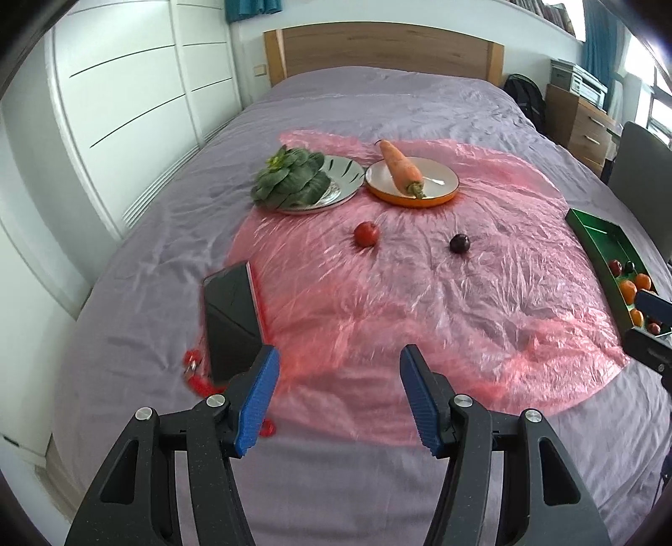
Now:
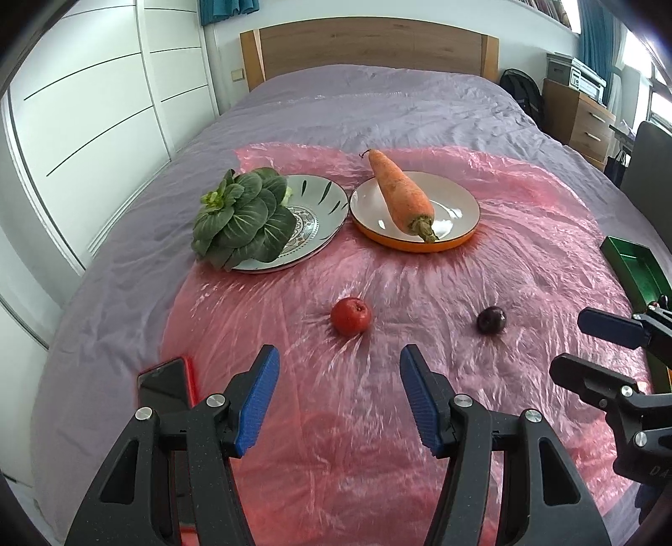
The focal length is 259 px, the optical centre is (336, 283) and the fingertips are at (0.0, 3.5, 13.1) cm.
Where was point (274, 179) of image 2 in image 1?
[316, 153]
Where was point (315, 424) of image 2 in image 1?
[344, 289]
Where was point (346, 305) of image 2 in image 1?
[364, 226]
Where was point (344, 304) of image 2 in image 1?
[362, 225]
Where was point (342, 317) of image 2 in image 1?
[361, 232]
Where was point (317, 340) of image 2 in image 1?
[345, 247]
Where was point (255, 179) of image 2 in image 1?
[303, 152]
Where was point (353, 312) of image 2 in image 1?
[368, 229]
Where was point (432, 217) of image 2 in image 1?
[422, 183]
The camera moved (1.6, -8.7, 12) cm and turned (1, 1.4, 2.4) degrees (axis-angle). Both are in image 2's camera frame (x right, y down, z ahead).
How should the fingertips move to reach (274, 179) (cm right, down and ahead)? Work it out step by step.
Same point in image 1: (316, 153)
Lens distortion: small
With the camera's turn undone = (316, 153) rotated by (-1, -1.4, -2.4) degrees = (305, 159)
Disparity in x = 305 − 274 = 31 px
Pixels from centre = 305 − 336 = -31 px
Depth = (focal length × move right − pixels from centre × move ahead) / disparity = (259 × 1.6 − (-31) × 12) / 31 = (414.4 − (-372)) / 31 = 786.4 / 31 = 25.4 cm
Right of the camera ≈ -6.6 cm
Down from the camera ≈ -11.0 cm
From the fingertips = (right, down, depth) − fingertips = (-6.6, -11.0, 25.4) − (0.0, 3.5, 13.1) = (-6.6, -14.5, 12.3) cm
Between the fingers? no
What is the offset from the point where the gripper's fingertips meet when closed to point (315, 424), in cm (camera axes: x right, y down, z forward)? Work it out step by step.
Same point in image 1: (344, 289)
Lens distortion: too large to triangulate
Estimated depth ≈ 16.3 cm
Right of the camera ≈ -1.5 cm
Down from the camera ≈ 10.0 cm
From the fingertips = (right, down, depth) − fingertips = (-1.5, 10.0, 16.3) − (0.0, 3.5, 13.1) = (-1.5, 6.5, 3.2) cm
Between the fingers? no
